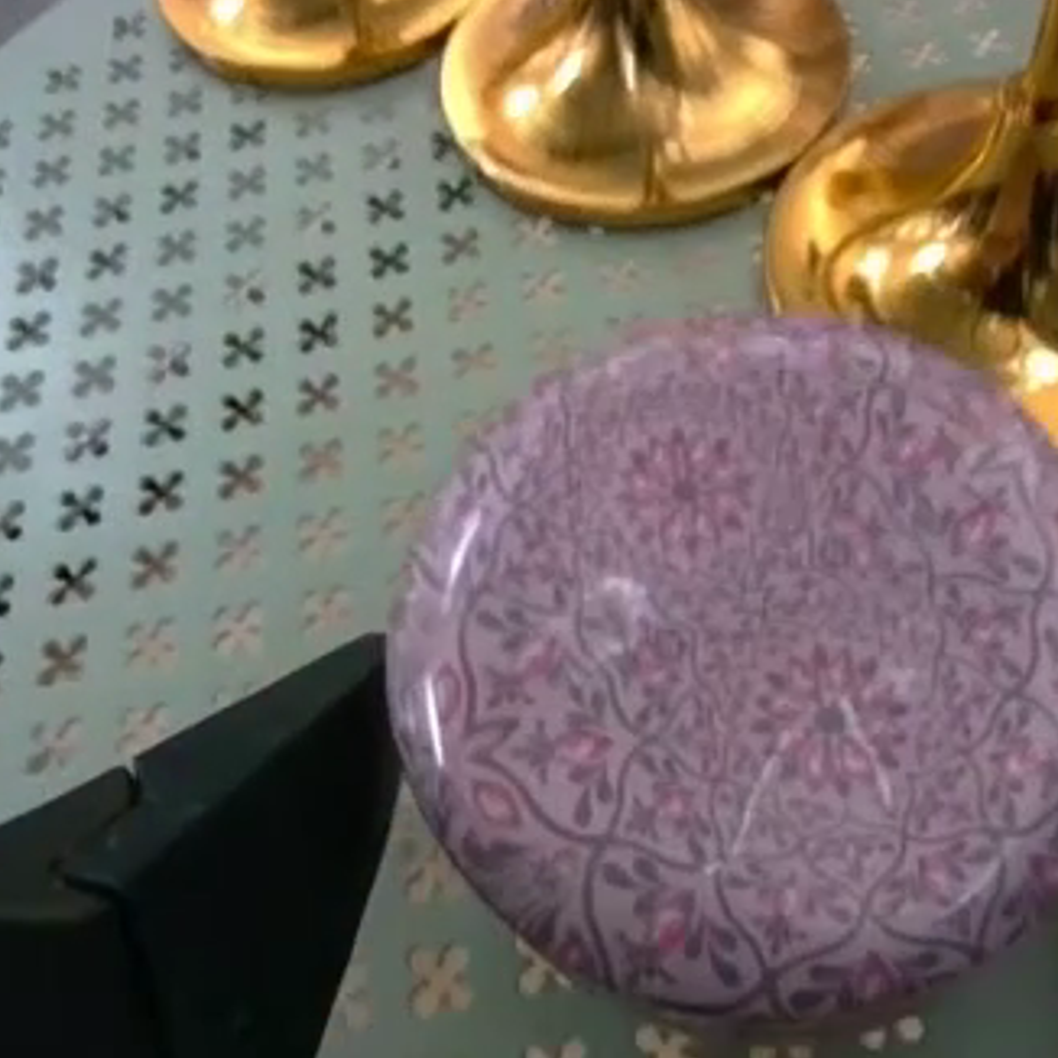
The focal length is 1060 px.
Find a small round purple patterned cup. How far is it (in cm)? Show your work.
Pixel: (767, 650)
Endpoints: (610, 358), (925, 988)
Span in the image = sqrt((925 - 610)^2 + (988 - 358)^2) = 704 px
Physical span ≈ 5.2 cm
Depth = focal length * physical span / span in the image = 1060 * 5.2 / 704 = 7.8 cm
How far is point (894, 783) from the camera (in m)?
0.073
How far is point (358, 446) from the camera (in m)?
0.145
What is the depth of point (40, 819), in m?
0.067
